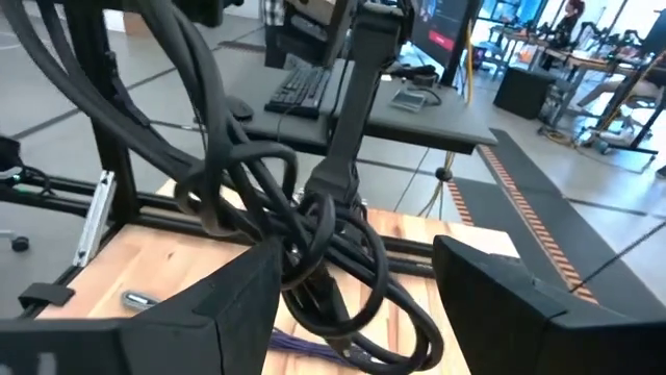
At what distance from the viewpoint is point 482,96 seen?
5.409m

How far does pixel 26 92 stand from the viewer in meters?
2.901

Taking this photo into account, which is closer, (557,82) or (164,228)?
(164,228)

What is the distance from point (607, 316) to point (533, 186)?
3.377 m

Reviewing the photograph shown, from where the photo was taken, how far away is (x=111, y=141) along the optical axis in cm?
52.1

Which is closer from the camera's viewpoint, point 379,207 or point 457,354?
point 457,354

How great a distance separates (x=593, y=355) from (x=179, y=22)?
0.118 meters

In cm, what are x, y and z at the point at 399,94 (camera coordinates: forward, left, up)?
(101.6, -20.8, 28.8)

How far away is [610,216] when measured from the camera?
273.2cm

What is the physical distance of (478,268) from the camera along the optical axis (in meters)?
0.082

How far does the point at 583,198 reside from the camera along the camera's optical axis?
115.03 inches

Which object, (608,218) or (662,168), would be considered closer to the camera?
(608,218)

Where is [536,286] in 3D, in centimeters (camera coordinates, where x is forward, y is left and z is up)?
(7.2, -4.4, -2.1)

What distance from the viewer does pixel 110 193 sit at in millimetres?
553

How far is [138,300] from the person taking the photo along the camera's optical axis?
471 mm

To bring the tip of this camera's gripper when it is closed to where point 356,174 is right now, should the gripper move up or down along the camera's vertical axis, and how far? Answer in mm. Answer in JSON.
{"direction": "up", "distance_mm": 44}

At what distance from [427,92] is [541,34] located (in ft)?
16.165

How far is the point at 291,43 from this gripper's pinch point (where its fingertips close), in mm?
123

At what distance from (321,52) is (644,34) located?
5.573 metres

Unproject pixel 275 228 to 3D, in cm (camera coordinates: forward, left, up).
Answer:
(12.1, 2.0, -1.4)

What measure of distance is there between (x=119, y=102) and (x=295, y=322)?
409mm

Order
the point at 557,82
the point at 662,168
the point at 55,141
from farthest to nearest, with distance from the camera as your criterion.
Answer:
1. the point at 557,82
2. the point at 662,168
3. the point at 55,141

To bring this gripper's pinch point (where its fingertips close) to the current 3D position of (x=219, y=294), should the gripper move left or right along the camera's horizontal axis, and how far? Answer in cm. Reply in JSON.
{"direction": "left", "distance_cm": 3.2}

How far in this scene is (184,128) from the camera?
278.4 cm

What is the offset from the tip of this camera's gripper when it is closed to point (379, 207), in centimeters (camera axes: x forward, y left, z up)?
(215.5, -31.9, -10.1)

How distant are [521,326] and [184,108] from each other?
135.71 inches

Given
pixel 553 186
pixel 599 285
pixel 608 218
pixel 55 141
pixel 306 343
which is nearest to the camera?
pixel 306 343
